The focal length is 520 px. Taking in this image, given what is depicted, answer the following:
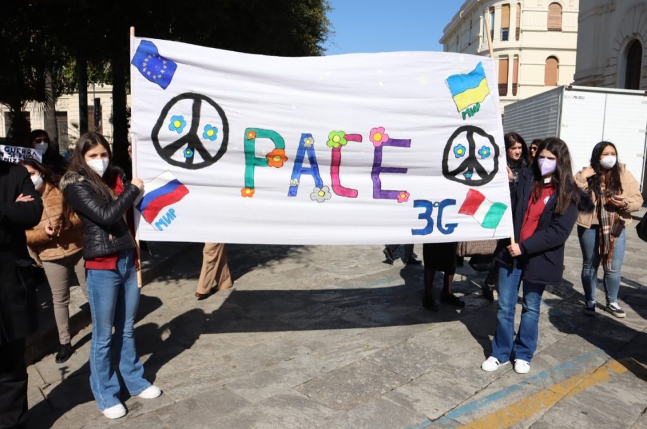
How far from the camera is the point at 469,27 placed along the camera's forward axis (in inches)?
2047

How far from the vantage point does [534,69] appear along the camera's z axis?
41.8 metres

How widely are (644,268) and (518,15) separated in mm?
39240

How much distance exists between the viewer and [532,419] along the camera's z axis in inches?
139

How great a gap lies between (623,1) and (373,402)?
2306 cm

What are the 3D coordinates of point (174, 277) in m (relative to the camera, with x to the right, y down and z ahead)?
(-2.13, 0.90, 7.42)

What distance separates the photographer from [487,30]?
4004mm

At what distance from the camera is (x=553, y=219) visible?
4.05m

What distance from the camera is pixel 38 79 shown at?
25.6 ft

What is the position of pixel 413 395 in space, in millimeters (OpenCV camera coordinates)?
(670, 1344, 3869)

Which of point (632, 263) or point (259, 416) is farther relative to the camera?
point (632, 263)

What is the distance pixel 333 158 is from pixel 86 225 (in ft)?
6.12

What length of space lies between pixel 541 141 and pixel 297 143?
2.17 metres

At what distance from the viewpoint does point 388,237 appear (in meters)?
4.24

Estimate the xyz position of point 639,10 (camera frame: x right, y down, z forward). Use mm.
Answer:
(11995, -7757, 19766)

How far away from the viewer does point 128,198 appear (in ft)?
11.3

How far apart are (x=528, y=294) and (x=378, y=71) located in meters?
2.15

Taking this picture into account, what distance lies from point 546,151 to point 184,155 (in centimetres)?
281

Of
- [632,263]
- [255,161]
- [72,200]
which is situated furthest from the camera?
[632,263]

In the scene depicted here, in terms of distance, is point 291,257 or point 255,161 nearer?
point 255,161

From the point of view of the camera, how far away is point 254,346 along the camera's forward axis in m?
4.83

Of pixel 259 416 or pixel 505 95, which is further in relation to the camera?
pixel 505 95

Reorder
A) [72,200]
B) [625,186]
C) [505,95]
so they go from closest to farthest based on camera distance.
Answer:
[72,200] → [625,186] → [505,95]
